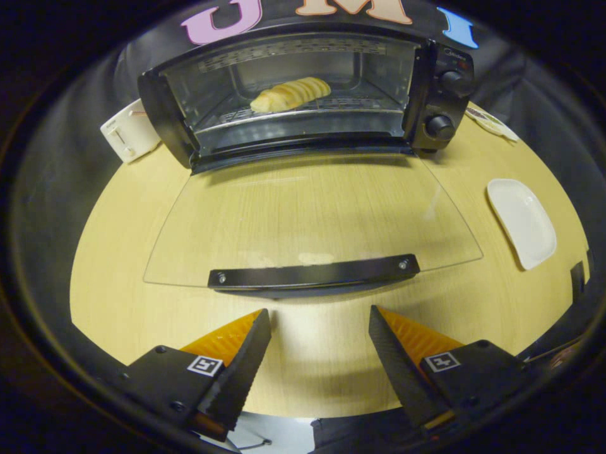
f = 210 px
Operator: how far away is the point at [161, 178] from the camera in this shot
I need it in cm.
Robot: roughly 27.9 cm
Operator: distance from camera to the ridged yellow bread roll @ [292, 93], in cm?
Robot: roughly 17.0 cm
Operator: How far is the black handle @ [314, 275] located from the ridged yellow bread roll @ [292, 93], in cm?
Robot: roughly 20.0 cm
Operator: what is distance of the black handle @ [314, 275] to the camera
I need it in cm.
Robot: roughly 14.3 cm
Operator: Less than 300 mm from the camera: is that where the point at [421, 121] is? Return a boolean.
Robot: true
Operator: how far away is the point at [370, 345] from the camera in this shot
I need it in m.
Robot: roughly 0.134 m
